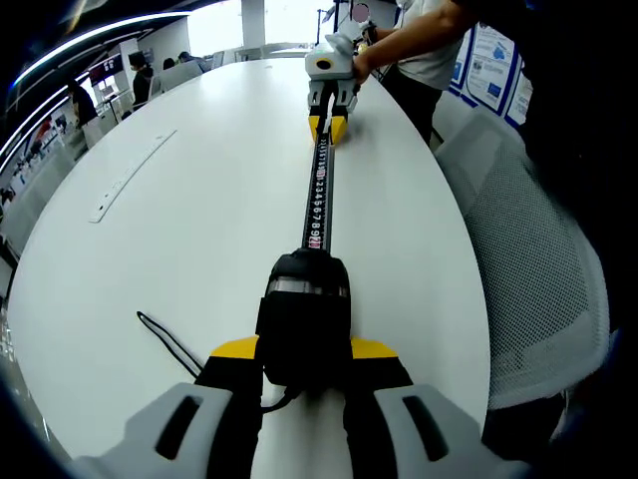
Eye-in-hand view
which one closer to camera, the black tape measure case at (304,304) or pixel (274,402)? The black tape measure case at (304,304)
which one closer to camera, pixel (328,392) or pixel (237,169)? Pixel (328,392)
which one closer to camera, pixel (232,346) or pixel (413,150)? Pixel (232,346)
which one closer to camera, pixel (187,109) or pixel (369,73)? Pixel (369,73)
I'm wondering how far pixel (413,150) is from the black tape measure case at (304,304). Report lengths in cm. 37.6 centimeters
